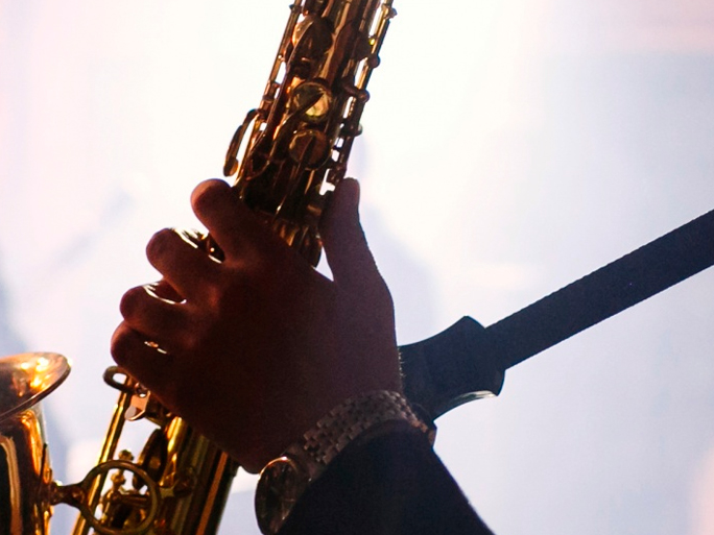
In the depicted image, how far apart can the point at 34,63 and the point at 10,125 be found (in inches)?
10.6

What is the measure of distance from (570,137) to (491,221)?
0.42 m

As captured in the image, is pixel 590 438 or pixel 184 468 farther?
pixel 590 438

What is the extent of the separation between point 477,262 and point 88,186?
60.5 inches

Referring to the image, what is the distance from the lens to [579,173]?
15.6 feet

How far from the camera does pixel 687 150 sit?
4.83 meters

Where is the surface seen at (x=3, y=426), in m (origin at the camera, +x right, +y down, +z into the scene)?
(-0.37, 0.16, 1.21)

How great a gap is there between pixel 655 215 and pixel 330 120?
372 cm

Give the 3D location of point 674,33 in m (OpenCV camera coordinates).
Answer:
(1.13, -0.84, 4.75)

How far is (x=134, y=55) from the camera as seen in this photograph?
459cm

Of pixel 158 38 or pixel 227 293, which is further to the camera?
pixel 158 38

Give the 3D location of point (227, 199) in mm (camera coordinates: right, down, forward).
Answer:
(-101, -53, 934)

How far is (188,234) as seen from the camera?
3.54ft

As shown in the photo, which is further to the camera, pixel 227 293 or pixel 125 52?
pixel 125 52

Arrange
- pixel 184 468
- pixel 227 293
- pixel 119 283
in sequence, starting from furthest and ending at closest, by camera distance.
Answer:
pixel 119 283, pixel 184 468, pixel 227 293

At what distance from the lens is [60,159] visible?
468 centimetres

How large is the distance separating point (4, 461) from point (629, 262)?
2.11ft

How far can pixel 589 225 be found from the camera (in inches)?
187

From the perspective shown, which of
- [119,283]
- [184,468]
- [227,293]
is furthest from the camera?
[119,283]

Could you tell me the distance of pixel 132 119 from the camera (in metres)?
4.60

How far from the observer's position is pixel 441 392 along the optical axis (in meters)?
1.13

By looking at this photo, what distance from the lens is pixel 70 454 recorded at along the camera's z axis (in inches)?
129

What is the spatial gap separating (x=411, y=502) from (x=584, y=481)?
4.09 m
